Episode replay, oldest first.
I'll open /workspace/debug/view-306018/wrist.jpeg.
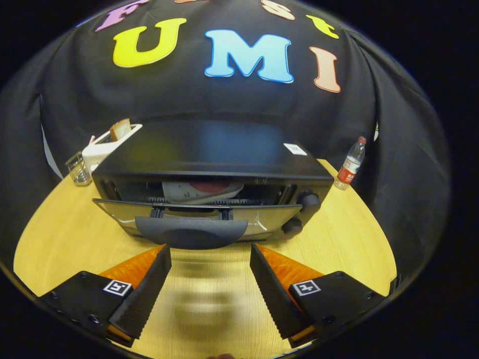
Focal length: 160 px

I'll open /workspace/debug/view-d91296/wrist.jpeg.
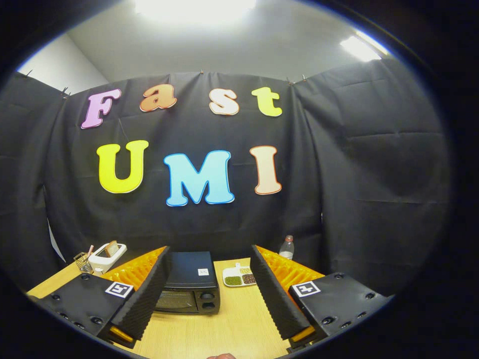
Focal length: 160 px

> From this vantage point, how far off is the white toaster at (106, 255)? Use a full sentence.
Looking through the camera, the white toaster at (106, 255) is about 37.8cm away.
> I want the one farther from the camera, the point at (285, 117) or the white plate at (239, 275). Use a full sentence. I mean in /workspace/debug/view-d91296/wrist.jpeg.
From the camera's viewpoint, the farther of the point at (285, 117) and the white plate at (239, 275) is the point at (285, 117).
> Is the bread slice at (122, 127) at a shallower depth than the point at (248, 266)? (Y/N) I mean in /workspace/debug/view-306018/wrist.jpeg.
N
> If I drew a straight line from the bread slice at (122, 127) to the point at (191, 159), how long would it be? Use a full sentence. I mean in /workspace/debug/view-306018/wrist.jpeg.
The actual distance between the bread slice at (122, 127) and the point at (191, 159) is close to 29.9cm.
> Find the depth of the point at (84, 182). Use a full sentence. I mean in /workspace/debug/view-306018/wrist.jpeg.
In camera coordinates, the point at (84, 182) has a depth of 31.8cm.
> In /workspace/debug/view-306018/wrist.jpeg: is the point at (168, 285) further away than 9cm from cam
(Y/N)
Y
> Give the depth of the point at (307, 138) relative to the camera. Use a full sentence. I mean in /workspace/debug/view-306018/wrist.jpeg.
The point at (307, 138) sits 72.4cm from the camera.
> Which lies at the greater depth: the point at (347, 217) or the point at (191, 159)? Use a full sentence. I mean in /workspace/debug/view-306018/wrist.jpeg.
Of the point at (347, 217) and the point at (191, 159), the one sitting further away is the point at (347, 217).
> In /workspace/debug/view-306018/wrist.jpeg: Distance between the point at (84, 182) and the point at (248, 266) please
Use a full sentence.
Taking depth into account, the point at (84, 182) and the point at (248, 266) are 51.8cm apart.
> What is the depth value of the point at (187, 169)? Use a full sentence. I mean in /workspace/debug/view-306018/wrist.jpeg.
The point at (187, 169) sits 16.9cm from the camera.
